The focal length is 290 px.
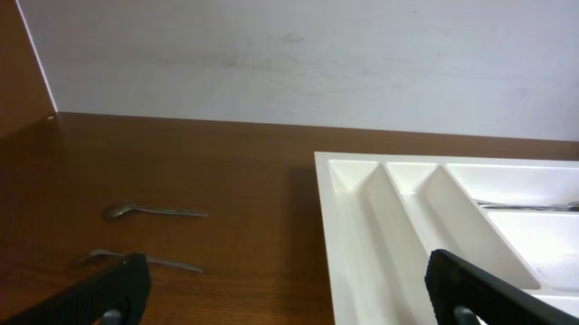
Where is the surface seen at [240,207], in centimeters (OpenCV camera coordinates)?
(-6.6, 5.7, 38.4)

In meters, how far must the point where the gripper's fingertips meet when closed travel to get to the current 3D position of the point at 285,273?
0.214

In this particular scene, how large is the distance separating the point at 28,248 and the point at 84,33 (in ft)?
1.459

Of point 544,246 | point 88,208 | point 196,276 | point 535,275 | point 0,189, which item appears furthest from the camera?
point 0,189

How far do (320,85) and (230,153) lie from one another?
229 mm

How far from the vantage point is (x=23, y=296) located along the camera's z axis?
26.4 centimetres

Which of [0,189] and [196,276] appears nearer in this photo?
[196,276]

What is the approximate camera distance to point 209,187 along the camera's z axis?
0.421 metres

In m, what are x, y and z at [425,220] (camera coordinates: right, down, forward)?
(0.170, 0.073, 0.370)

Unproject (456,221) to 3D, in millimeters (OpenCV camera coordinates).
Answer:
(193, 68, 341)

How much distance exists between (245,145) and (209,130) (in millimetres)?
104

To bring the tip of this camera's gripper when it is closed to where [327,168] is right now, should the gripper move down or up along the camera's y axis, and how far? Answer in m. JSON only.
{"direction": "up", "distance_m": 0.028}

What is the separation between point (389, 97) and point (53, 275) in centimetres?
58.2

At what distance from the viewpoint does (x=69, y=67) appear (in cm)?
60.0

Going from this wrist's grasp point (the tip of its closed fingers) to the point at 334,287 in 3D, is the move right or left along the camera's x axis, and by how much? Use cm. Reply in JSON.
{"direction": "right", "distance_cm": 3.2}

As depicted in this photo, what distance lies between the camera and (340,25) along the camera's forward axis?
533 mm

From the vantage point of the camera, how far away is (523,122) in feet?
1.952

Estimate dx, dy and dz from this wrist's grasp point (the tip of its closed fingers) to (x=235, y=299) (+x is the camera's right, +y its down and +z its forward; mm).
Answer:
(-50, 91, 173)

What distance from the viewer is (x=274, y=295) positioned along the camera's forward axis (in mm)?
273

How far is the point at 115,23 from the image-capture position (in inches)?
21.78

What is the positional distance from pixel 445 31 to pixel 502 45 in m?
0.110

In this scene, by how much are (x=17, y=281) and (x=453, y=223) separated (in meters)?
0.460

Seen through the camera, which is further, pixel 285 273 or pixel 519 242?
pixel 519 242

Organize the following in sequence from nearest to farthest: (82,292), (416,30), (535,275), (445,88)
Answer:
(82,292)
(535,275)
(416,30)
(445,88)

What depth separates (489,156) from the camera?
534mm

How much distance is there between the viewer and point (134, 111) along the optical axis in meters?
0.639

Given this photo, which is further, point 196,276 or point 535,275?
point 196,276
